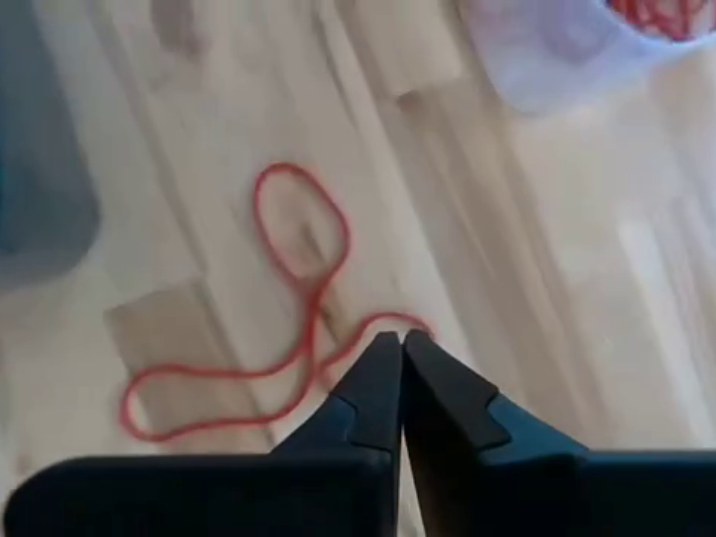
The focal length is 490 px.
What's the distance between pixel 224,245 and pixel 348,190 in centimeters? Roughly 5.5 centimeters.
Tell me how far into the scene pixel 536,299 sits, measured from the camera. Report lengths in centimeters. Roughly 21.5 centimeters.
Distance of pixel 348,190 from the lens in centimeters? Roughly 20.3 centimeters.
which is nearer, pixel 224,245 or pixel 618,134 Pixel 224,245.
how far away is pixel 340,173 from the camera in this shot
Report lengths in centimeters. Roughly 20.3 centimeters.
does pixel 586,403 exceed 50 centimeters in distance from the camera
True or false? False.
